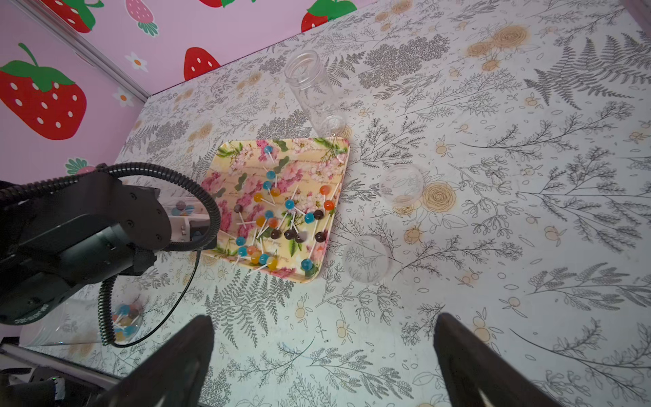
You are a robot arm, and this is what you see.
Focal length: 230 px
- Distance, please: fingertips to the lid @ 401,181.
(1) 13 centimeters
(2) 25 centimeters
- 2
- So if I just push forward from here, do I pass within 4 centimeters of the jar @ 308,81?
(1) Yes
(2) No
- 2
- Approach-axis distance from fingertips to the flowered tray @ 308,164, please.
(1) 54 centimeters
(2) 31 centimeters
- 2
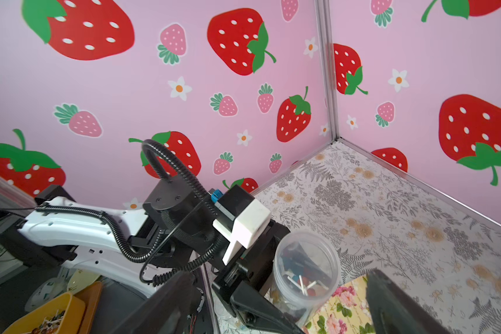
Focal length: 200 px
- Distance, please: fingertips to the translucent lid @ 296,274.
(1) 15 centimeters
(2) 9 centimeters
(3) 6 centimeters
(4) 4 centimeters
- 2
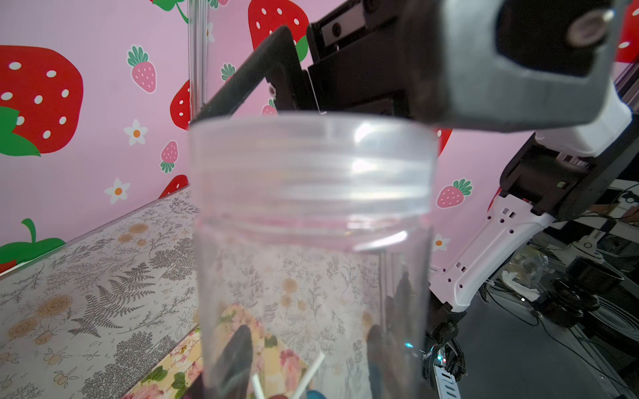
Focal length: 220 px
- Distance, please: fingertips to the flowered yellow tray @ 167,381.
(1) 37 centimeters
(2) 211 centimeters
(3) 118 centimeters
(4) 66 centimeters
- 1
